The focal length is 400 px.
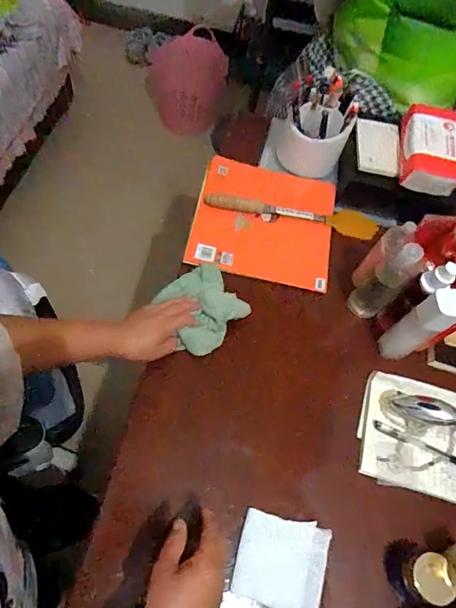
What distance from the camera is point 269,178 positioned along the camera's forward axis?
80.4 cm

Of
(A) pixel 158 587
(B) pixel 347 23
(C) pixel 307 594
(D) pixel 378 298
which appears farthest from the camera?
(B) pixel 347 23

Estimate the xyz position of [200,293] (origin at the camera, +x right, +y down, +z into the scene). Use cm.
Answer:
(-4.8, -1.7, 65.5)

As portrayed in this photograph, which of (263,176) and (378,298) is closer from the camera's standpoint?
(378,298)

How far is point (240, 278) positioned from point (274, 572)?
16.67 inches

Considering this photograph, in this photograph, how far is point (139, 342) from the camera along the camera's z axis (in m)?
0.58

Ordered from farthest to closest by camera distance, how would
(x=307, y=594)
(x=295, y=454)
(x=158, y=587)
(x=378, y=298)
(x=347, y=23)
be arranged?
1. (x=347, y=23)
2. (x=378, y=298)
3. (x=295, y=454)
4. (x=307, y=594)
5. (x=158, y=587)

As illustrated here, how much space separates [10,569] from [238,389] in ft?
1.19

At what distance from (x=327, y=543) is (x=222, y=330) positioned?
315 millimetres

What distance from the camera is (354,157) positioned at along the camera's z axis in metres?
0.78

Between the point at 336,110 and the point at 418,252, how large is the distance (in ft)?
1.08

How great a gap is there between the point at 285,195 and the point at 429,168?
0.820ft

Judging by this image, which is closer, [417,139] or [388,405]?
[388,405]

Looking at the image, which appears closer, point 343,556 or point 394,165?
point 343,556

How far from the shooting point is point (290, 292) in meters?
0.70

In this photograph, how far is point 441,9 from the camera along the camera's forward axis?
92.5 cm

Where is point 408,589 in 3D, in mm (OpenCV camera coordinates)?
(222, 355, 515)

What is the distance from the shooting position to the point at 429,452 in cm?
59.7

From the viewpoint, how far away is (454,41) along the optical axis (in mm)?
975

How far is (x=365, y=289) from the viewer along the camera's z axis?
68.6 cm

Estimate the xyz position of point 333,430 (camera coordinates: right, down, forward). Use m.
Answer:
(0.152, 0.186, 0.605)

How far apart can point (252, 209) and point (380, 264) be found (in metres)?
0.26

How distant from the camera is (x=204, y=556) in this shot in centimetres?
40.3
